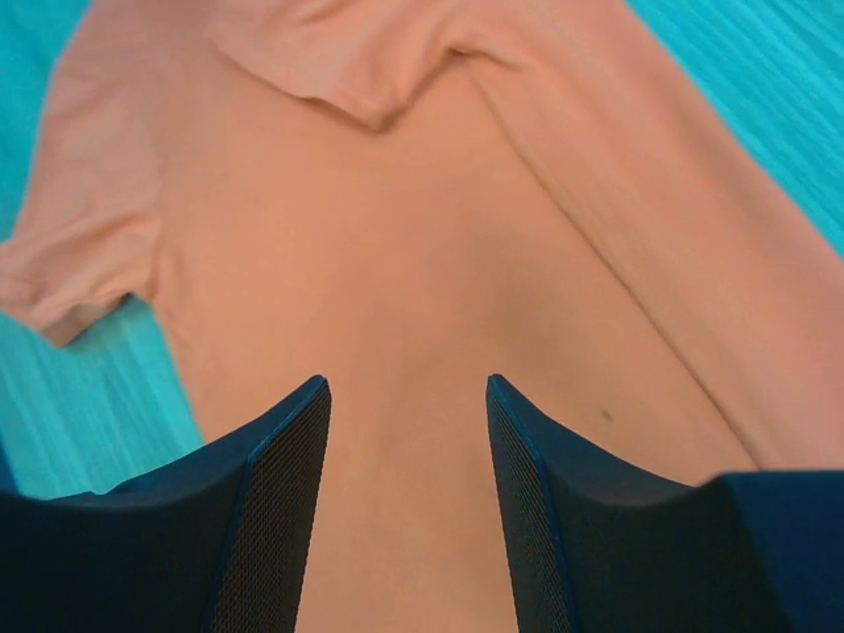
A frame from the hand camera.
Along the direction of approach, how far does the t-shirt at (405, 201) lie ahead of the tips? (Unit: cm) Roughly is fine. Say it as you would aloud.

Seventeen centimetres.

The hemmed sleeve at (81, 249), left of the hand or right of it?

Left.

Does the TCP fall short of the hemmed sleeve at (81, 249) after 30 centimetres along its heading? (Y/N)

N.

